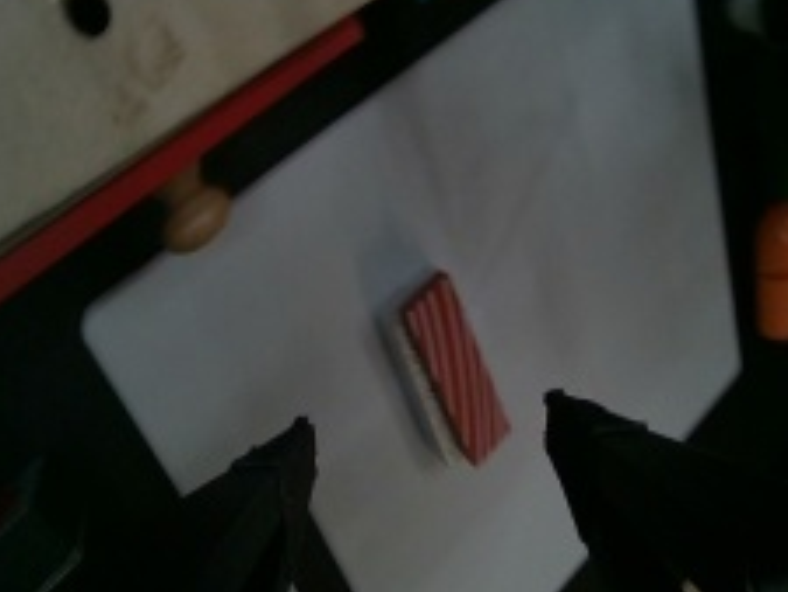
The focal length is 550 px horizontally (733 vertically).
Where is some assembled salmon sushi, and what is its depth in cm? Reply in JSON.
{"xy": [453, 373], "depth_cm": 27.5}
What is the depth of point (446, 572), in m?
0.33
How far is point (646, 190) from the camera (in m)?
0.35
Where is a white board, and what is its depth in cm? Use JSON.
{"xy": [621, 225], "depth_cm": 34.8}
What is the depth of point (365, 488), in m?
0.29
